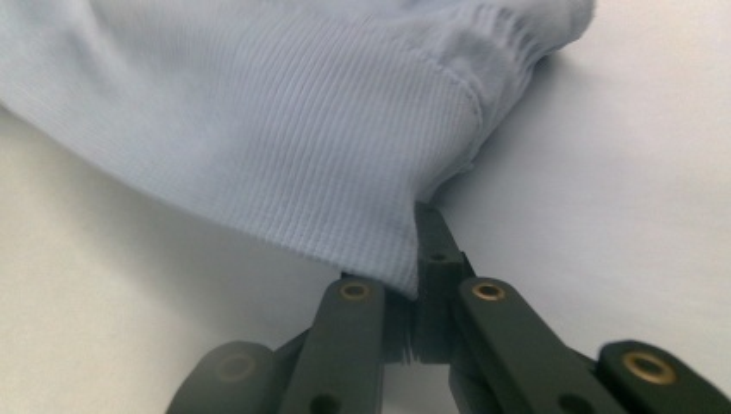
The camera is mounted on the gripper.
Give an estimate of the distance between the spot at pixel <419, 75> and the spot at pixel <121, 337>. Answer in cm. Digits only.
12.3
How far off is the spot at pixel <419, 75> from whoever took this picture? Answer in cm. Digits only.
9.1
The spot at pixel <659, 313> is how far from the camera? Answer in cm. Digits only.
10.9
Which of these two is further from the camera: the spot at pixel <121, 337>, the spot at pixel <578, 47>?
spot at pixel <578, 47>
Can you see whether the spot at pixel <78, 216> or the spot at pixel <274, 109> is farther from the camera?
spot at pixel <78, 216>
In this picture, how far from the camera is the spot at pixel <18, 394>? Answer in cm. Digits only.
11.5
Distance between the spot at pixel <274, 109> and the spot at pixel <578, 47> please
Answer in cm. Digits only.
15.7
